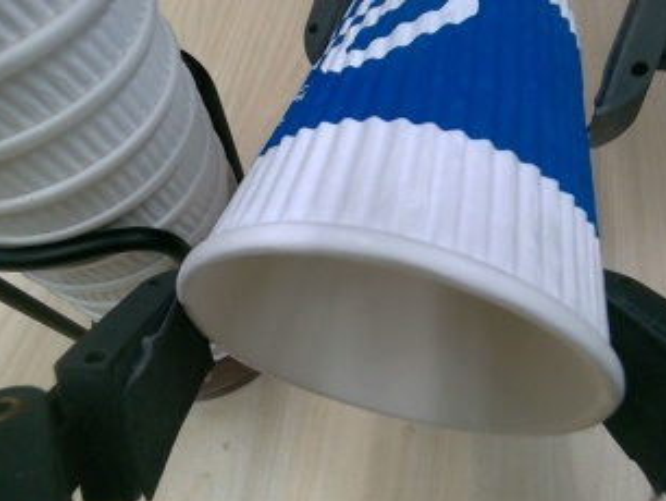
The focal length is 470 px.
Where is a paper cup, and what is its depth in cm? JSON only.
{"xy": [418, 223], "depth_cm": 4.9}
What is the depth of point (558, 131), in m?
0.065
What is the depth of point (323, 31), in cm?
13.3
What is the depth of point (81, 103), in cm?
9.6
